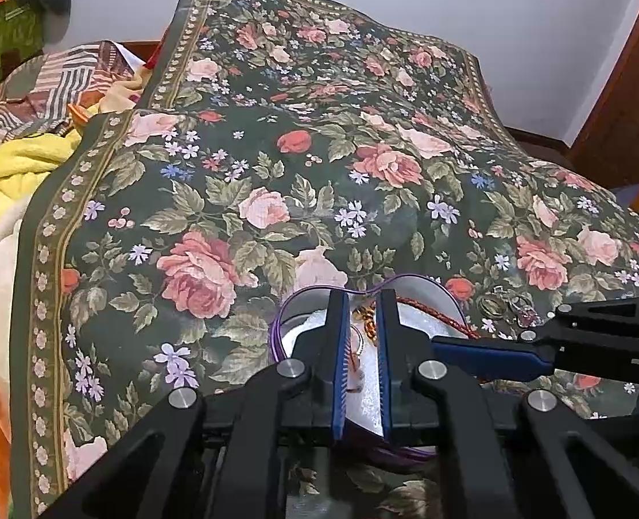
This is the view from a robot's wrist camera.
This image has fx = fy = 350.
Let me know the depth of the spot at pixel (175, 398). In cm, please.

7.3

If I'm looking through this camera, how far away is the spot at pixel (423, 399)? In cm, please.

7.5

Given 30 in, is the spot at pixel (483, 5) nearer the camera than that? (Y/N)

N

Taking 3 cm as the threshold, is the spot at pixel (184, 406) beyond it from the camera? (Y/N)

Y

